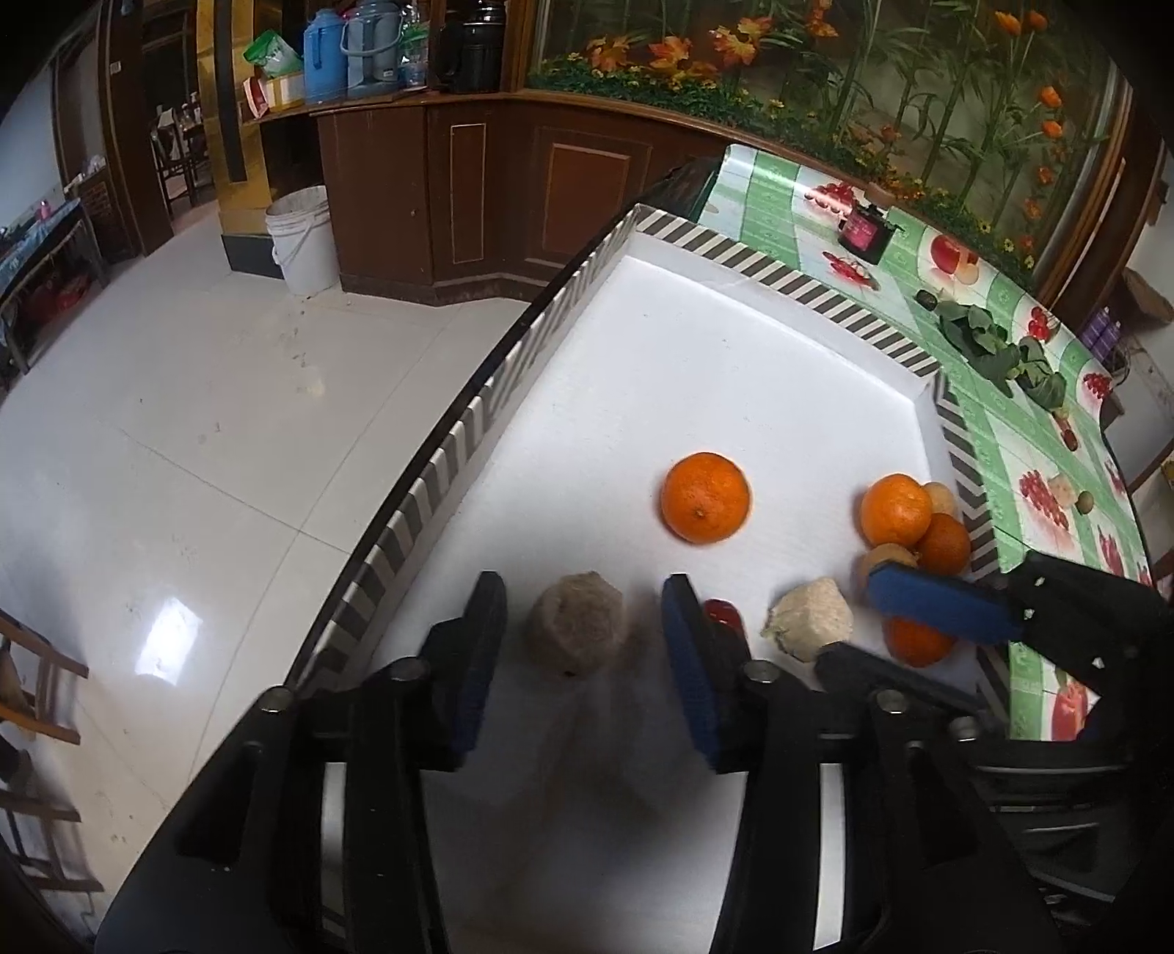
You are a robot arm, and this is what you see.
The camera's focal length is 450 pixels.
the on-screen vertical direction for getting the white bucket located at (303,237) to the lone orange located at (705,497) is down
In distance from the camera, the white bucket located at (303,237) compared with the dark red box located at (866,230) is farther.
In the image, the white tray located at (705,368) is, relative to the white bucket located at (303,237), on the right.
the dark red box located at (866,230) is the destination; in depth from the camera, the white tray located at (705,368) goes farther
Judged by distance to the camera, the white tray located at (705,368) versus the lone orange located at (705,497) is farther.
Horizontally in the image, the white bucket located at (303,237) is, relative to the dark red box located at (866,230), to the left.
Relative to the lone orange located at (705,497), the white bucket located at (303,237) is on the left in the image.
